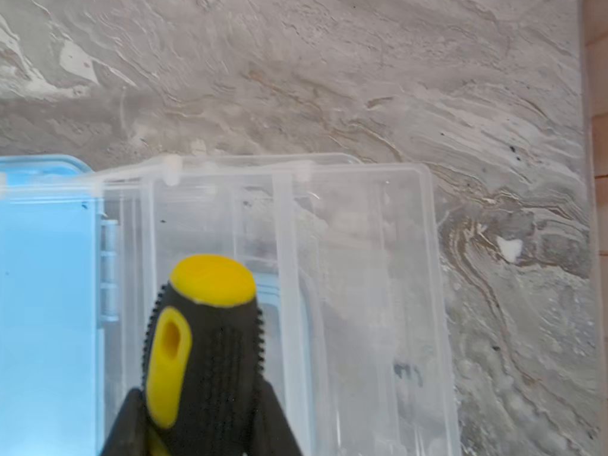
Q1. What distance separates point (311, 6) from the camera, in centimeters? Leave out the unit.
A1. 32.2

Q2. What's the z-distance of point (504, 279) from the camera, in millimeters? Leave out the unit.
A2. 369

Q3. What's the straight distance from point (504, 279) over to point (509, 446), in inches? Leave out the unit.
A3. 4.4

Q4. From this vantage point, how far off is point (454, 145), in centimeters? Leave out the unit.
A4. 36.0

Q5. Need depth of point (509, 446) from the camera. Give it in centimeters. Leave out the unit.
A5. 36.1

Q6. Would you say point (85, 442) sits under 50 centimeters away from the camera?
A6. Yes.

